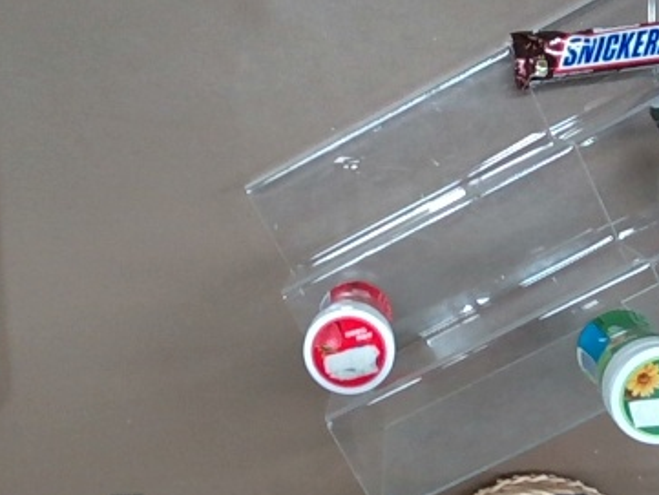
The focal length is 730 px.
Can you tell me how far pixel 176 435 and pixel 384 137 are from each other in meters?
0.304

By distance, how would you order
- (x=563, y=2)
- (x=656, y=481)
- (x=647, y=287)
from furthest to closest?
(x=656, y=481) > (x=563, y=2) > (x=647, y=287)

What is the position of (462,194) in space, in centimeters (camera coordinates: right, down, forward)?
(10.5, -4.2, 56.4)

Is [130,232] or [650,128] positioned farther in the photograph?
[130,232]

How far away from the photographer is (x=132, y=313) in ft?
2.001

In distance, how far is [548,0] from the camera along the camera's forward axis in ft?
1.776

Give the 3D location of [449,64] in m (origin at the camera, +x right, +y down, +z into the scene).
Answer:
(0.093, -0.141, 0.554)

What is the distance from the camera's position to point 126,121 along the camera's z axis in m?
0.585

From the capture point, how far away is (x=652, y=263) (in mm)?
467

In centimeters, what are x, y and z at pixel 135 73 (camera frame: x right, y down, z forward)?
(-14.8, -13.4, 57.9)

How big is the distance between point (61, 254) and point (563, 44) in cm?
42.2

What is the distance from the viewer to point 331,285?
0.555 m

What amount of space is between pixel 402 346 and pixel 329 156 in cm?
16.4

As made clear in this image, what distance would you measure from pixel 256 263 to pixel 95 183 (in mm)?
140

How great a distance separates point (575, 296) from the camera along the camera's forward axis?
1.716 feet

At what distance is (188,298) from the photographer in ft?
1.982

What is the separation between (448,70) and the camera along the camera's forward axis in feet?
1.817

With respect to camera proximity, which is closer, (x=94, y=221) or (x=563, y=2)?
(x=563, y=2)

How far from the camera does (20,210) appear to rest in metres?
0.606

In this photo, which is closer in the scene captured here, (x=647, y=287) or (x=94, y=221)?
(x=647, y=287)

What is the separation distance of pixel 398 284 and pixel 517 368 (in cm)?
12.6

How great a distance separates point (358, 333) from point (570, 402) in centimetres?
18.7

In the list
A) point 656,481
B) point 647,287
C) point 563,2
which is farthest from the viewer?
point 656,481
